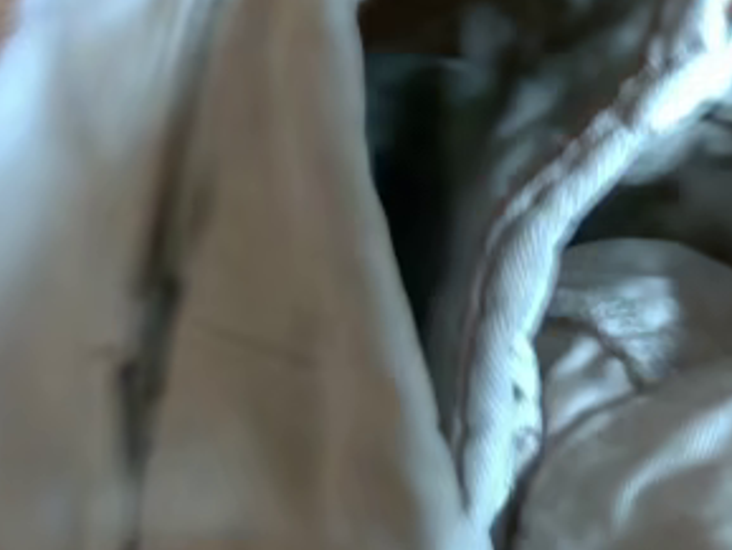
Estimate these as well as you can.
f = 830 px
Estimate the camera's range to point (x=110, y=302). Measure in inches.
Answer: 10.4 in
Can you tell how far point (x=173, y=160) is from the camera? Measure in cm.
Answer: 26.1 cm
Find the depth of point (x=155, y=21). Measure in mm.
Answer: 264 mm
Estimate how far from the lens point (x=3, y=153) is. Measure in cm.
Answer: 27.3 cm
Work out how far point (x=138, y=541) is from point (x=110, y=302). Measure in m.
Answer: 0.072 m
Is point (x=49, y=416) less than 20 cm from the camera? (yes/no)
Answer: No
